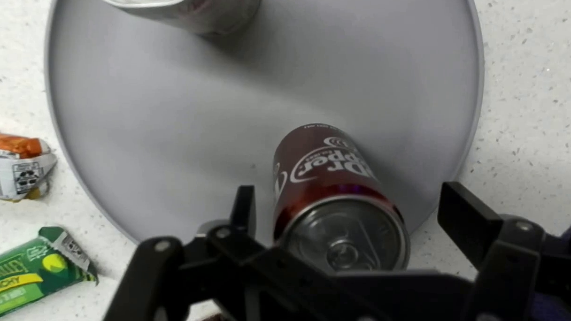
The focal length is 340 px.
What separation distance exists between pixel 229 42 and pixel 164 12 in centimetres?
9.4

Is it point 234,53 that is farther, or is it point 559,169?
point 559,169

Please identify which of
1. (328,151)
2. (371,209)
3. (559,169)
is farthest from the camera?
(559,169)

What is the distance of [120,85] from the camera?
0.722 ft

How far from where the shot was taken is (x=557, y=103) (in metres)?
0.23

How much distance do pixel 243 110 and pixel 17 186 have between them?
15.6 cm

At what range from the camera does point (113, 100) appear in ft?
0.73

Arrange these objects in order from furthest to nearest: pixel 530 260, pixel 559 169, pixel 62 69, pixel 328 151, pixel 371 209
pixel 559 169 > pixel 62 69 > pixel 328 151 > pixel 371 209 > pixel 530 260

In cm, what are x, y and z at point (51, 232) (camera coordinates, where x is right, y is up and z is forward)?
(-16.4, -5.1, 24.0)

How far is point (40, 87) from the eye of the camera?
22.4 centimetres

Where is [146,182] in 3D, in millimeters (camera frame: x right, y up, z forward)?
(-97, -15, 239)

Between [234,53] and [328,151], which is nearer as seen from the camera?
[328,151]

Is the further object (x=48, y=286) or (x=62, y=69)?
(x=48, y=286)

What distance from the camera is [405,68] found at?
0.22m

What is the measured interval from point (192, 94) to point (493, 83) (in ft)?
0.64

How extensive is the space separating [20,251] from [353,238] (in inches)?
9.29

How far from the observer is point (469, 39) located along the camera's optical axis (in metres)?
0.21

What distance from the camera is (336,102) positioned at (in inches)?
8.86

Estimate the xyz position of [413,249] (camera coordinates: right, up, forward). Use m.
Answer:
(0.097, -0.068, 0.261)

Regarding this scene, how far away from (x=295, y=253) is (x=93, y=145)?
16.6 centimetres

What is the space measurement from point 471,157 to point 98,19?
25.6 cm

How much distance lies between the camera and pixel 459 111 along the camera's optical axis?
22.4cm

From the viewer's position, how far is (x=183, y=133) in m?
0.23
